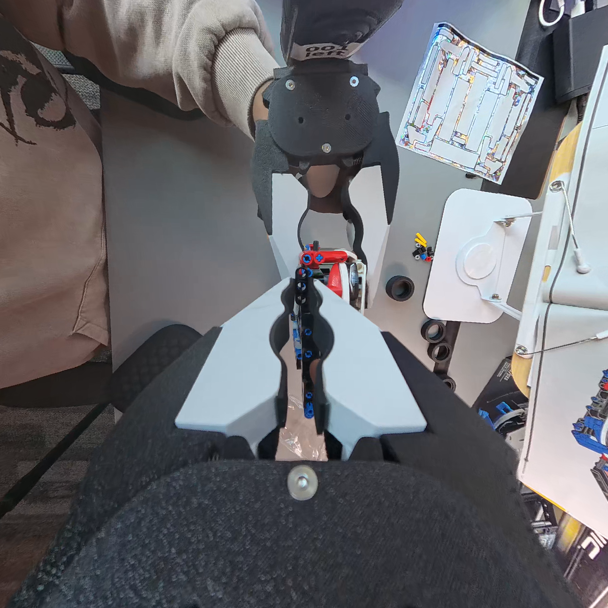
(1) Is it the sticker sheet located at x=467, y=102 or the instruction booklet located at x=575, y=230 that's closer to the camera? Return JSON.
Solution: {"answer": "instruction booklet"}
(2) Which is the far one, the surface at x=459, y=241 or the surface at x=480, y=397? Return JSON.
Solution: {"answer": "surface at x=480, y=397"}
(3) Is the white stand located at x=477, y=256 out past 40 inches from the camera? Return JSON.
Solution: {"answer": false}
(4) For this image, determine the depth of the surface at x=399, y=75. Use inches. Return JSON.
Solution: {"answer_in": 14.7}
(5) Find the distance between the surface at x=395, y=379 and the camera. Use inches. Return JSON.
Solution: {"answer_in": 3.0}
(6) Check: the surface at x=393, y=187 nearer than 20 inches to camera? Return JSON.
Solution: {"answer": true}
